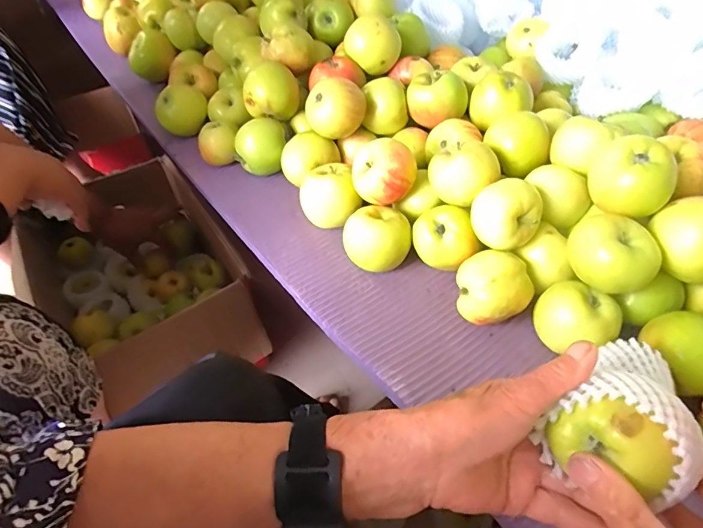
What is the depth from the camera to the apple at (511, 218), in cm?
39.6
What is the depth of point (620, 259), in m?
0.334
